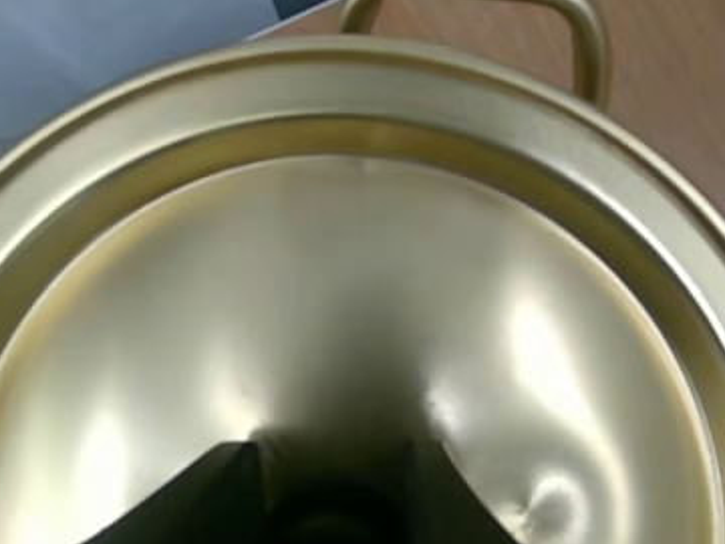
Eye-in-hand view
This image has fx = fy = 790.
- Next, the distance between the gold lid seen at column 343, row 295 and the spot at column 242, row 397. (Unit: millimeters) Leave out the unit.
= 26
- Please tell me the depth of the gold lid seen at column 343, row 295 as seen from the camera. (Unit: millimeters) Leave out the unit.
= 144
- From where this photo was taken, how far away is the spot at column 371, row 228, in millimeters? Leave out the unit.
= 144
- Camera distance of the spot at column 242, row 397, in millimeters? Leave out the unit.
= 144
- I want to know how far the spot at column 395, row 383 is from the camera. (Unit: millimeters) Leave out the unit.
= 143
